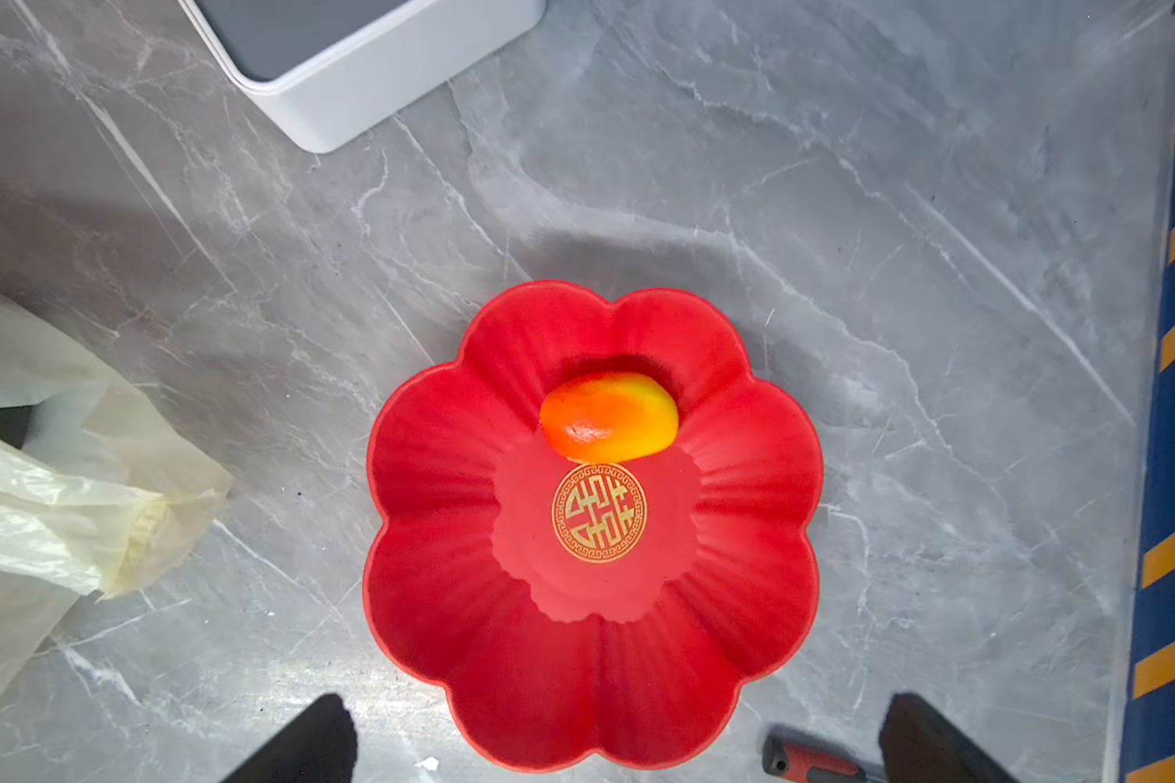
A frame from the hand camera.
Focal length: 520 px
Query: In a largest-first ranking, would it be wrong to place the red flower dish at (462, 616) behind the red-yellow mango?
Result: yes
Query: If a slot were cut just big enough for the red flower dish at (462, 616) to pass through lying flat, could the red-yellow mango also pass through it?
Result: yes
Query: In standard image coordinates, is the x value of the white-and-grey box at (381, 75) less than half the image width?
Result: yes
